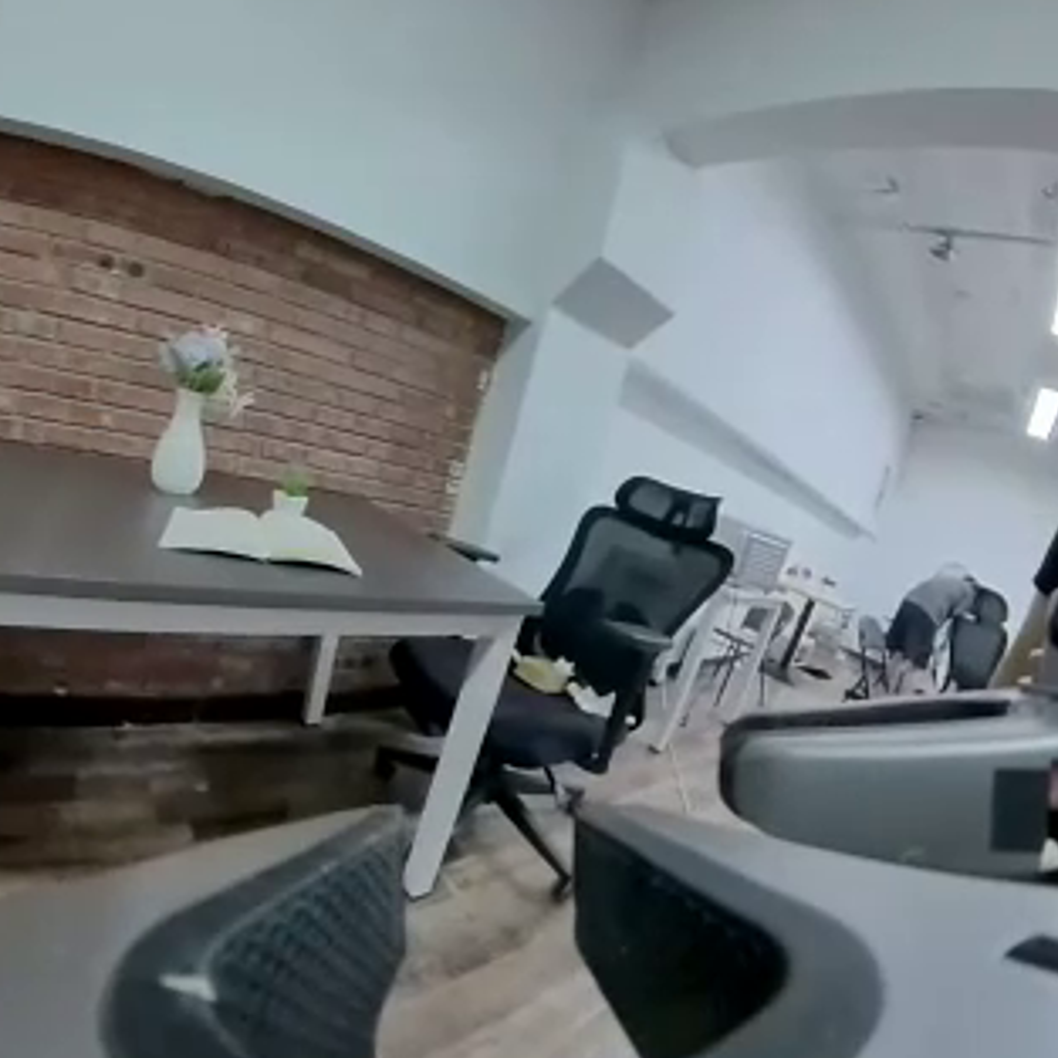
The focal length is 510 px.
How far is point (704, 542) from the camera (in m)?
1.45
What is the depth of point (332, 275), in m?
1.25
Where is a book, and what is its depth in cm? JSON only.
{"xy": [275, 535], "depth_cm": 80.0}
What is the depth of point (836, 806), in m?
0.11
